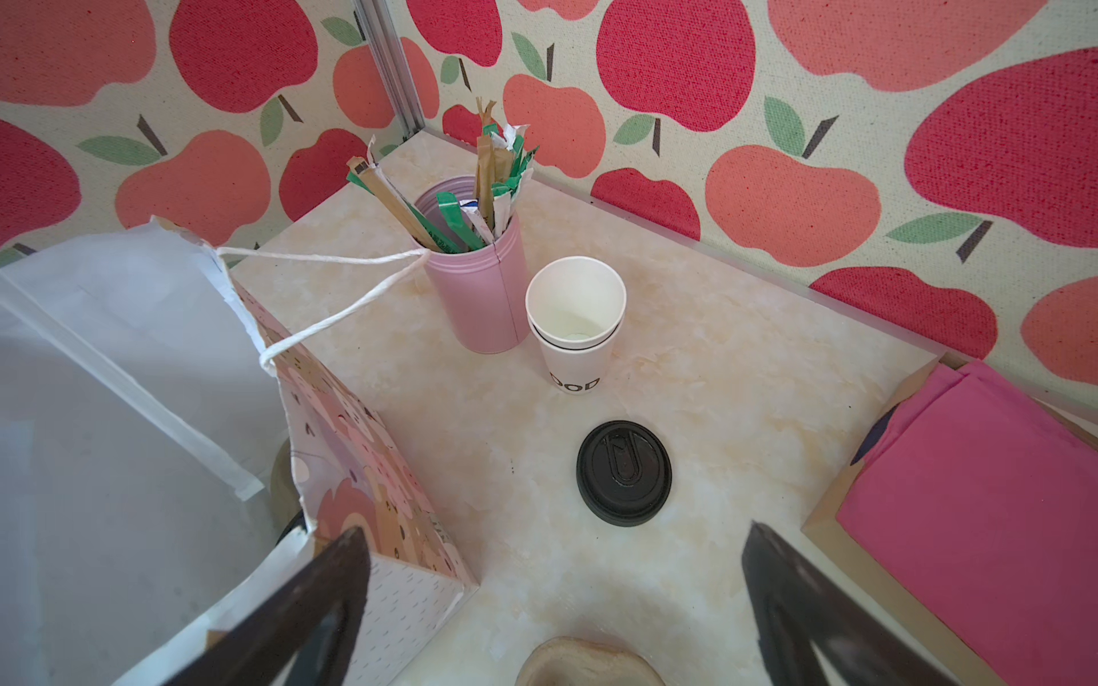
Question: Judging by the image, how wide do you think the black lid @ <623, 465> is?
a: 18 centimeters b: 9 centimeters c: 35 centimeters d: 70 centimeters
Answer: b

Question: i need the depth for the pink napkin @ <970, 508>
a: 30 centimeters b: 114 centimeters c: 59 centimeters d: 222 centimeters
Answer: a

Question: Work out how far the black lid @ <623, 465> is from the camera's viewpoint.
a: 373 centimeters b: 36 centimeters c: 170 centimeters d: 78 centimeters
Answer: b

